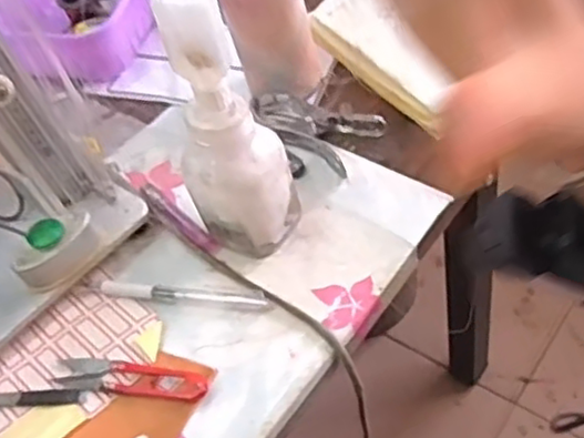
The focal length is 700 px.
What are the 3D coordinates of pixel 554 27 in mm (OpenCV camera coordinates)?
(71, -52, 181)

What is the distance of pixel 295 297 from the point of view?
52.0 cm

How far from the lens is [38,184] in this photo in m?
0.57

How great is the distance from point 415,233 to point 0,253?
0.29 m

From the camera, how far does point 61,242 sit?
1.765ft

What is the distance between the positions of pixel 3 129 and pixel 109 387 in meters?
0.18

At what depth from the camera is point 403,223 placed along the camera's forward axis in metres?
0.54

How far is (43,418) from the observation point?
1.653 feet

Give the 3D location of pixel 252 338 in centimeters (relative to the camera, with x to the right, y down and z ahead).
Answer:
(-2.3, 8.4, 50.9)

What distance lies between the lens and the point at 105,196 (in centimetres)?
59.1

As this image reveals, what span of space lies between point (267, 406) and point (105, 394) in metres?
0.11

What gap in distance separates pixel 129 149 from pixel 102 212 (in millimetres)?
88

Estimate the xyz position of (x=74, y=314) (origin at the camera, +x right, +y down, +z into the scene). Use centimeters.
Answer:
(-14.2, 6.9, 54.8)

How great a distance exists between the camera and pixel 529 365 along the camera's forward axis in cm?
112.0

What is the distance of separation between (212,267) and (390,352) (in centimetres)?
69.8

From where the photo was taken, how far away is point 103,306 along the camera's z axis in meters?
0.55

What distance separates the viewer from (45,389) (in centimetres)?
51.6

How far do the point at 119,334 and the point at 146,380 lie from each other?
4.5cm
